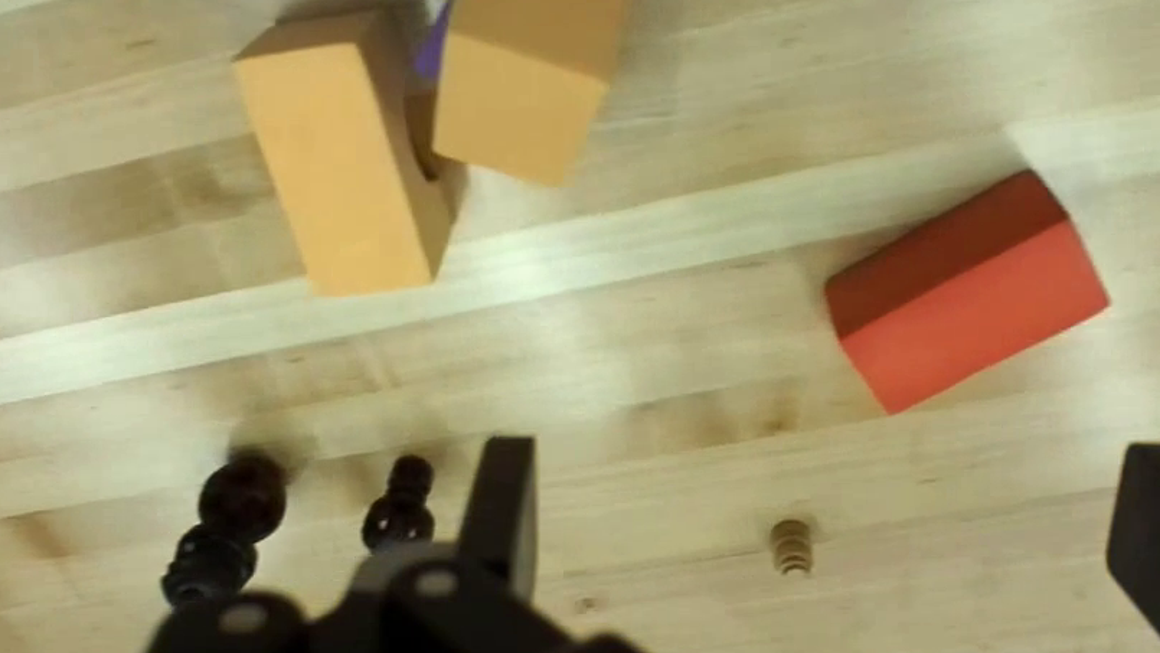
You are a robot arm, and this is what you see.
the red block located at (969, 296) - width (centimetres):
5
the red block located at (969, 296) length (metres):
0.08
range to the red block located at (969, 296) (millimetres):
317
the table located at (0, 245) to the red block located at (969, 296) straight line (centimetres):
32
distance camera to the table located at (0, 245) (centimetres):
36
